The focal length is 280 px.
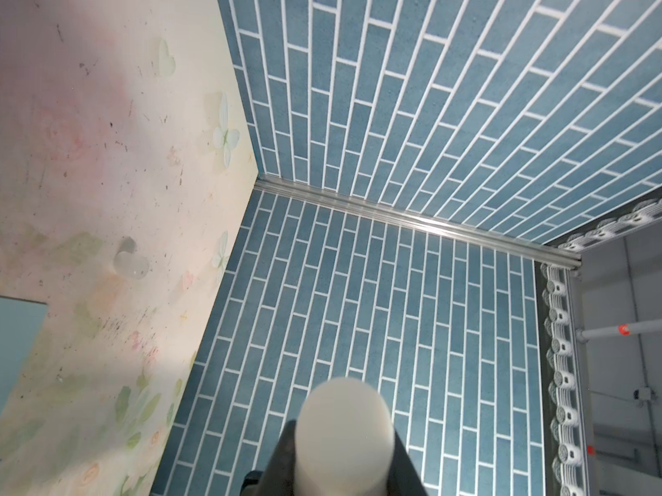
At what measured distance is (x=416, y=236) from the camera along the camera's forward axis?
787 mm

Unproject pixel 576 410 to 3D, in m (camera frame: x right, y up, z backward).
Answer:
(0.615, -0.378, -0.651)

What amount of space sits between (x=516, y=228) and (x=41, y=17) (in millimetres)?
889

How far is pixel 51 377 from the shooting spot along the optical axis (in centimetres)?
25.8

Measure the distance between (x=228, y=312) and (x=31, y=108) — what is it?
52.2 centimetres

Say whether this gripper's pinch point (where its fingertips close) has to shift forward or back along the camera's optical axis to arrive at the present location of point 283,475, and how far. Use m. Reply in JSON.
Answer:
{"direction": "back", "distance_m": 0.026}

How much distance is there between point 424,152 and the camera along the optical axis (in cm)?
59.6

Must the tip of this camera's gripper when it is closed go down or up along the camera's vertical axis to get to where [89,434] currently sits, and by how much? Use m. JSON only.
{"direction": "down", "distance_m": 0.145}

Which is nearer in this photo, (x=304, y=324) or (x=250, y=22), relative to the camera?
(x=250, y=22)

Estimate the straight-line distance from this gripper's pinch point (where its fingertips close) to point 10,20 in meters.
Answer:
0.303

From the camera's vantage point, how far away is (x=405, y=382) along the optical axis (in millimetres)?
645

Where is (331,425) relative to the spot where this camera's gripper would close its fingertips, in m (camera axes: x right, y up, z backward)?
(-0.001, 0.015, 0.020)

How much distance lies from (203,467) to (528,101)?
0.875 metres

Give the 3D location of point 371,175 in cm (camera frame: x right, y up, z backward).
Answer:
(10.2, 16.2, -70.0)

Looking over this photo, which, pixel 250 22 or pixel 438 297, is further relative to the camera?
pixel 438 297

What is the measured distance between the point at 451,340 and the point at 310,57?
2.135 ft

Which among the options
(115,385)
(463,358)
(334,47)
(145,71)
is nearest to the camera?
(145,71)

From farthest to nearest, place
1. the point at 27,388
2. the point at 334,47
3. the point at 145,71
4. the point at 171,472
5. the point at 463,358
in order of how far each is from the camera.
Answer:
the point at 463,358 > the point at 171,472 > the point at 334,47 > the point at 145,71 > the point at 27,388

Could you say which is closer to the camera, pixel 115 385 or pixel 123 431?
pixel 115 385

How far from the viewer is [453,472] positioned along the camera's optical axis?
0.582 meters

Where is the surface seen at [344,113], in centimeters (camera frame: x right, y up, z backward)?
(2.6, 24.1, -56.0)

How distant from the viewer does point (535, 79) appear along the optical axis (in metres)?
0.429

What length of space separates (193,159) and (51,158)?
0.206 meters

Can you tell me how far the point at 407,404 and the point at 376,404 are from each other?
0.652 metres

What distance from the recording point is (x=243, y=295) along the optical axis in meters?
0.692

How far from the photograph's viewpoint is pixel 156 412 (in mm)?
457

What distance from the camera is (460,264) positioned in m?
0.766
